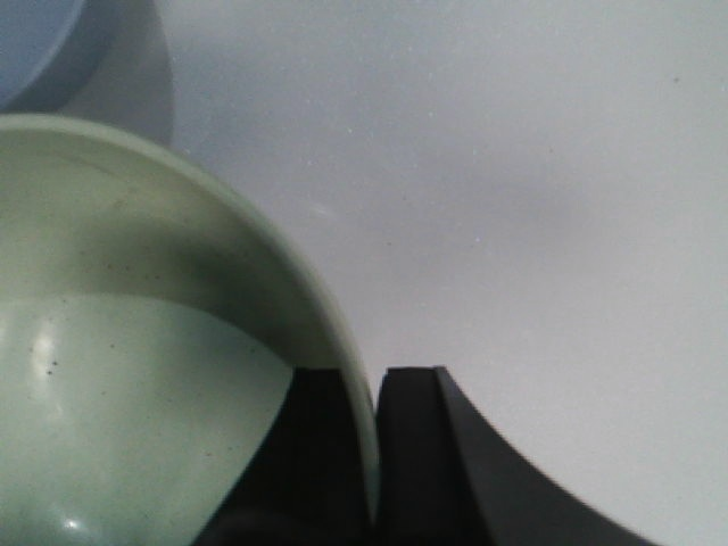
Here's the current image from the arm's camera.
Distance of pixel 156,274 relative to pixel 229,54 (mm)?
95
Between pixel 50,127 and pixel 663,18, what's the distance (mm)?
219
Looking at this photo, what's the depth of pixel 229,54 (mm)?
205
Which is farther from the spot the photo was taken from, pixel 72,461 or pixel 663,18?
pixel 663,18
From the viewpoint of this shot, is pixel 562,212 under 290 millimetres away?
yes
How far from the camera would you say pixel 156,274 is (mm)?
152
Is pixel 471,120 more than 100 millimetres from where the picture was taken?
yes
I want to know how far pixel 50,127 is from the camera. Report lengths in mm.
203
